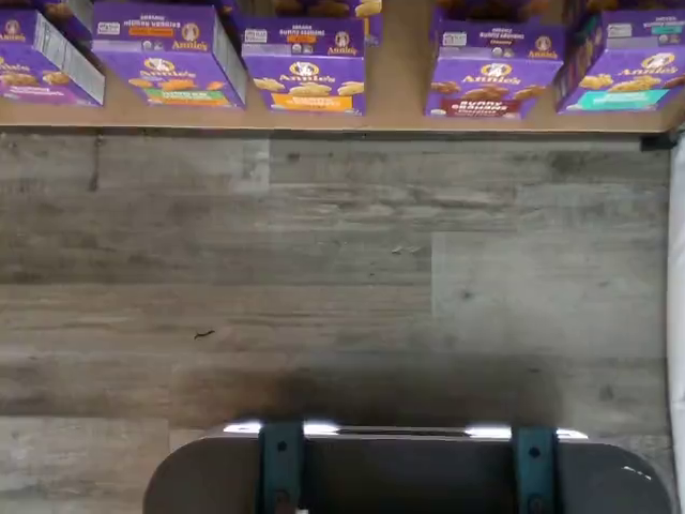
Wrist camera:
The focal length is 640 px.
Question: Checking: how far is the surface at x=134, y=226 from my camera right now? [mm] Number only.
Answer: 987

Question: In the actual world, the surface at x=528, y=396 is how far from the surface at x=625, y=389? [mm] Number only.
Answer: 141

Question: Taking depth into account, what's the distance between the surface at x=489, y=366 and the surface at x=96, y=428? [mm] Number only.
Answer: 592

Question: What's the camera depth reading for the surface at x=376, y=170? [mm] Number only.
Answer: 983

